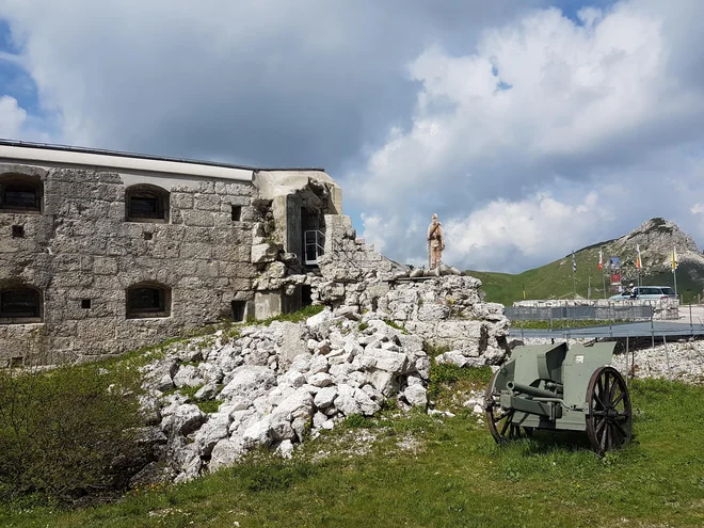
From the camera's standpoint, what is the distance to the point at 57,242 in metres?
14.1

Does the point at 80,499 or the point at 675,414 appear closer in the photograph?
the point at 80,499

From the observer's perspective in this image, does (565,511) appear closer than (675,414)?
Yes

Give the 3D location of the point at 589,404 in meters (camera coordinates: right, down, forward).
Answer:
(3.04, 1.80, 6.72)

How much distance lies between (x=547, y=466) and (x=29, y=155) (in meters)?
14.3

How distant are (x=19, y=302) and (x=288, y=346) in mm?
7713

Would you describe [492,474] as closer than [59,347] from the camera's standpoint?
Yes

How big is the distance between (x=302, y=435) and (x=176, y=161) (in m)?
10.5

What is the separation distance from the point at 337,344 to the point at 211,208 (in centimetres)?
711

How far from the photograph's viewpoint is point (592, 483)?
6.32 metres

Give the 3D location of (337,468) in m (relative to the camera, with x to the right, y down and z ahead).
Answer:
(-0.20, 2.81, 7.19)

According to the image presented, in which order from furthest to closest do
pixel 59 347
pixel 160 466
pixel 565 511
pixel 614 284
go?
pixel 614 284, pixel 59 347, pixel 160 466, pixel 565 511

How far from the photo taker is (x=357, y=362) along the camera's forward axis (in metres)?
10.0

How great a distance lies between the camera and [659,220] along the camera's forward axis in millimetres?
63688

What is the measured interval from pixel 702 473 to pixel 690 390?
6.26 metres

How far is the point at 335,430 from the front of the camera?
8422mm

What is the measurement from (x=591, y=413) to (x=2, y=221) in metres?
14.2

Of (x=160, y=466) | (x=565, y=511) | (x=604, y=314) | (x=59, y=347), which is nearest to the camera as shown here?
(x=565, y=511)

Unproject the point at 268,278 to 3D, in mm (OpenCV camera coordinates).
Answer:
(-2602, 464, 16312)

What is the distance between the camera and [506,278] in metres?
64.0

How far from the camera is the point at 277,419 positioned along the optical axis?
326 inches

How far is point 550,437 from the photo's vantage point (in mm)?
8141

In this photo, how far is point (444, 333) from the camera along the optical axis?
12.1 m
